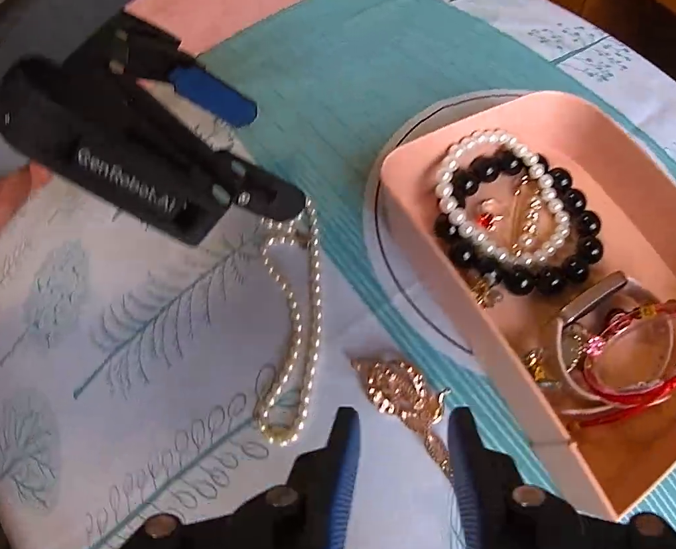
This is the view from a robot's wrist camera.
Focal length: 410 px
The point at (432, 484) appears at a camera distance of 15.6 cm.
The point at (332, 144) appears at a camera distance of 24.9 cm.
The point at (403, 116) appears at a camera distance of 25.0 cm.
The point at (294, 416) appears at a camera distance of 18.1 cm.
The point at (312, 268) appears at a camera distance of 21.0 cm.
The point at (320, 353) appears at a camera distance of 19.2 cm.
